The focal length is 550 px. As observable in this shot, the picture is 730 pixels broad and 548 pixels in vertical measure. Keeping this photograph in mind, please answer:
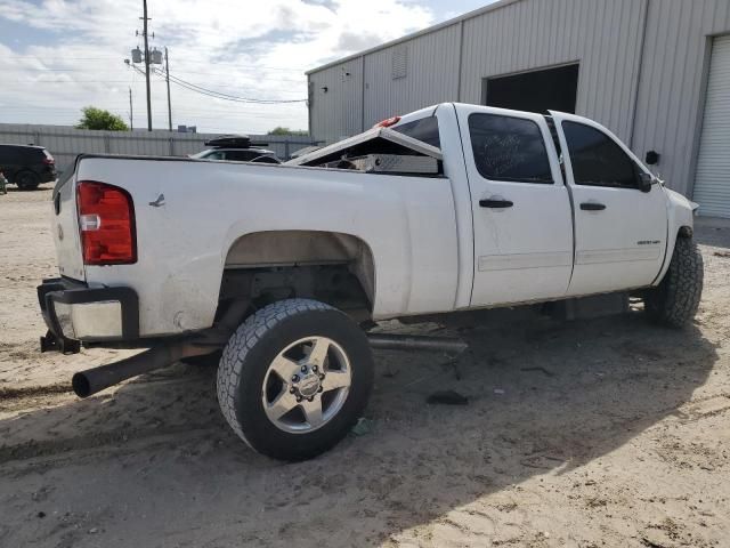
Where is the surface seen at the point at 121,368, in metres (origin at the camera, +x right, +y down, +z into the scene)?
(-1.20, 0.46, 2.71)

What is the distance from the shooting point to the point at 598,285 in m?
4.29

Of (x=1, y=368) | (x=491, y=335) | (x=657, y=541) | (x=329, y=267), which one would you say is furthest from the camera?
(x=491, y=335)

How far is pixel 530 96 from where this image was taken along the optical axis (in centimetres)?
2102

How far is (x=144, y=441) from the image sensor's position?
10.4 feet

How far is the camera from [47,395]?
3770 millimetres

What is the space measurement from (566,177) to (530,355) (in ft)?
4.99

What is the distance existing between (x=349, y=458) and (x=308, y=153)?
258cm

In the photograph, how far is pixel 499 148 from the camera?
3793 mm

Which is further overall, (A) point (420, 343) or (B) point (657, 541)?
(A) point (420, 343)

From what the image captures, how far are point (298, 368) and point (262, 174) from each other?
1.01m

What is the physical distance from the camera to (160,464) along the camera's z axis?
2928 millimetres

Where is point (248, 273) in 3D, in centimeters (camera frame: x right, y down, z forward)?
(-68, 0, 320)

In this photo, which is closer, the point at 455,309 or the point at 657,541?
the point at 657,541

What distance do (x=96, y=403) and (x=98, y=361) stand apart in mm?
753

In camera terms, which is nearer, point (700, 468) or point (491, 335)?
point (700, 468)

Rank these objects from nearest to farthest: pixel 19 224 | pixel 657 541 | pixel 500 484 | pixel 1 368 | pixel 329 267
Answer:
pixel 657 541 < pixel 500 484 < pixel 329 267 < pixel 1 368 < pixel 19 224

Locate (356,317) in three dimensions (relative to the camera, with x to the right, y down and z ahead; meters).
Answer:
(-0.05, 0.28, 3.50)

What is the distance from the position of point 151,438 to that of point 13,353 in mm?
2080

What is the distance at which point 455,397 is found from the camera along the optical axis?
3.78 metres

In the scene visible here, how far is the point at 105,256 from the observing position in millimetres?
2514

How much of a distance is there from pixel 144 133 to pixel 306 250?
3305 cm

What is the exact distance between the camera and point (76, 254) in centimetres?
268
